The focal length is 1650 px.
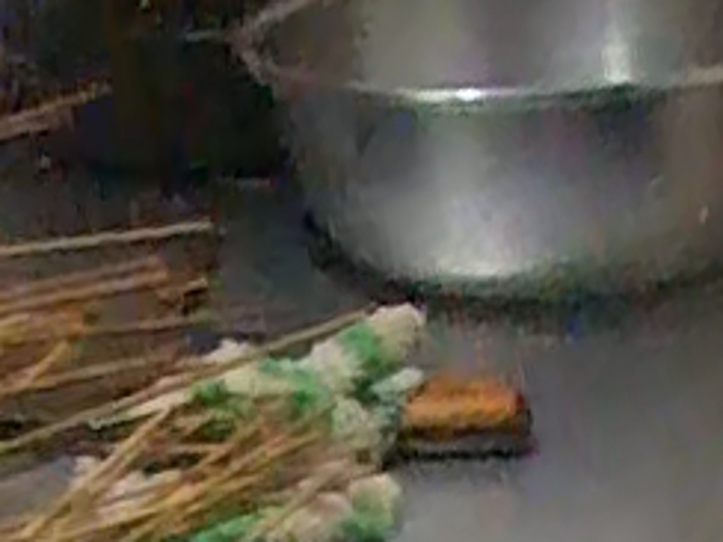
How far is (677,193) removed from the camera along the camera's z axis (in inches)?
29.92

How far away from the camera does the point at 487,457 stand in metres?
0.631

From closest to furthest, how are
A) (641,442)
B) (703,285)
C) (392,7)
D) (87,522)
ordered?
(87,522) → (641,442) → (703,285) → (392,7)

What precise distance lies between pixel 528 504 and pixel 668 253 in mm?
170

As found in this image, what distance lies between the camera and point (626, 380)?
667 millimetres

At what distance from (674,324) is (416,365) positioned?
0.125 meters

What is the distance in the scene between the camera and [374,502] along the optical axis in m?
0.593

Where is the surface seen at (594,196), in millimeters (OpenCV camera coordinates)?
(103, -33, 753)

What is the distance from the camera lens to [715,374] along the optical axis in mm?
672

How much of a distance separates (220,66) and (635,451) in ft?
0.937

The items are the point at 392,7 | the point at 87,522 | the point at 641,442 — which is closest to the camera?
the point at 87,522

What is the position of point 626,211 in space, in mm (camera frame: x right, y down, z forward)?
(118, -26, 754)

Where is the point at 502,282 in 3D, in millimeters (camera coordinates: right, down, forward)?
(63, 5, 752)

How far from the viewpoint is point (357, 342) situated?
2.108ft

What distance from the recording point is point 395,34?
88.5 centimetres

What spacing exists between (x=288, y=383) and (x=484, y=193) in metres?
0.150

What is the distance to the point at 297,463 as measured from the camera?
590mm

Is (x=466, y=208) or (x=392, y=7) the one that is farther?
(x=392, y=7)

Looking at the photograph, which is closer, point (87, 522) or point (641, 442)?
point (87, 522)

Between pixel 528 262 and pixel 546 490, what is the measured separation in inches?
5.89

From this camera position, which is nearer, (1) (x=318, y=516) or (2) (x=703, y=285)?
(1) (x=318, y=516)

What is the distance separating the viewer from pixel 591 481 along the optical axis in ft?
2.100

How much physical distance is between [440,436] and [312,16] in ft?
0.904
